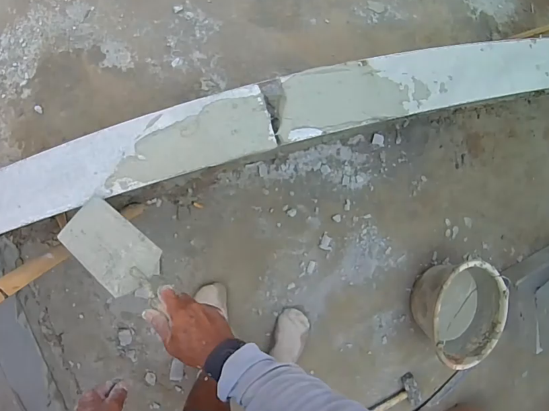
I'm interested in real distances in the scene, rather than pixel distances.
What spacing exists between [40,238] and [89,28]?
0.543 meters

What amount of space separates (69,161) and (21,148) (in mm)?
471

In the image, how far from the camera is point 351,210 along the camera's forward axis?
1057mm

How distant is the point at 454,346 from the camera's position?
100.1 cm

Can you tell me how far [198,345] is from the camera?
18.55 inches

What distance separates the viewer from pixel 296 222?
103.6 centimetres

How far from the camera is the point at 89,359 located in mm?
962

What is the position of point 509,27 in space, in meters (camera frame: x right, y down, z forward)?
(0.747, -0.542, 1.031)

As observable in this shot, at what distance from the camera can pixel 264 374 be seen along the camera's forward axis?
42.4 cm

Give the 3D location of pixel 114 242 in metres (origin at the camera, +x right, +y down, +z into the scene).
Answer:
(-0.223, 0.051, 0.551)

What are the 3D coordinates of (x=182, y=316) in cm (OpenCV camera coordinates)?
(-11.1, 13.6, 48.9)

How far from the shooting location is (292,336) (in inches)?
40.83

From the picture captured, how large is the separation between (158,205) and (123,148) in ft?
1.342

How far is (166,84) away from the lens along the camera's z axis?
93.1cm

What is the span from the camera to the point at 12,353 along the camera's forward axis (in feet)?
2.603
